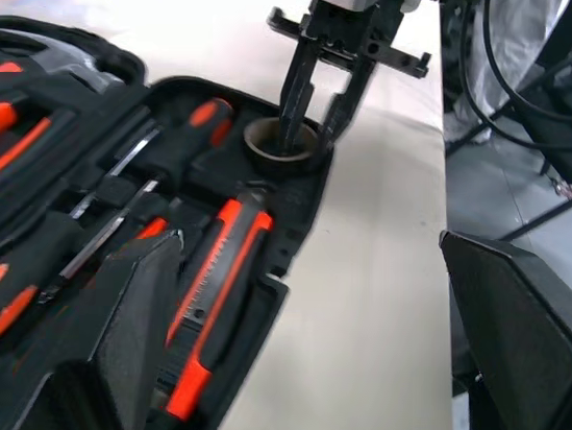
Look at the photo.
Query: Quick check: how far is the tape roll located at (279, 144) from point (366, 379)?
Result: 152 mm
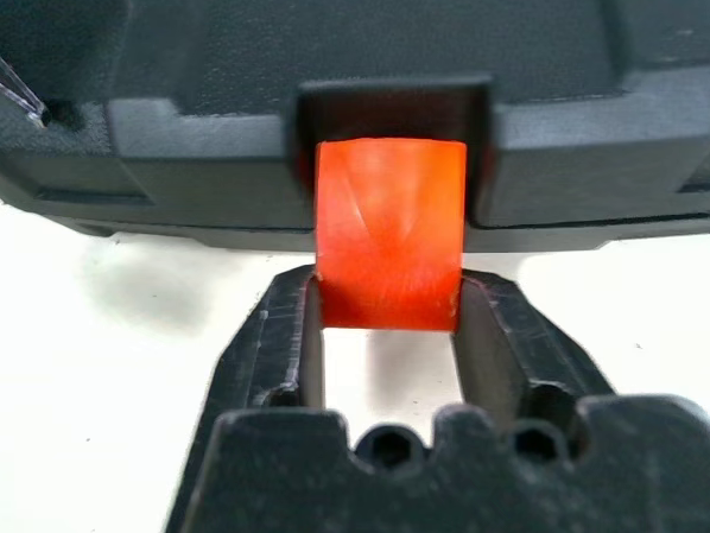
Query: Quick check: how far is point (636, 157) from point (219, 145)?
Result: 75 mm
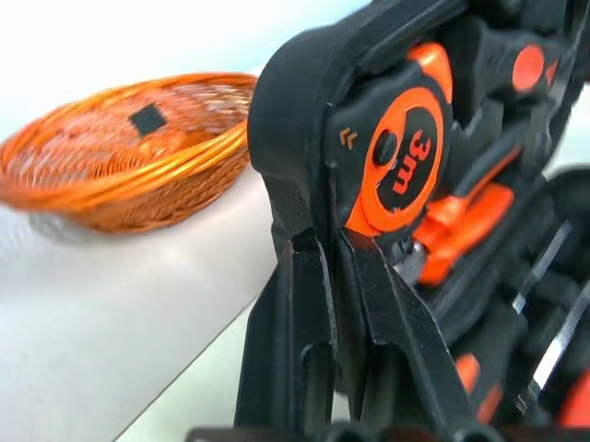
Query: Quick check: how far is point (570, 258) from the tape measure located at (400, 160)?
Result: 146 mm
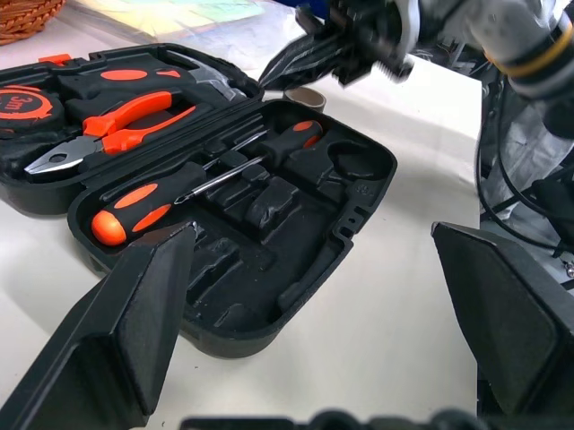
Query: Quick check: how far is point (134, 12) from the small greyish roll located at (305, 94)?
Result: 251 mm
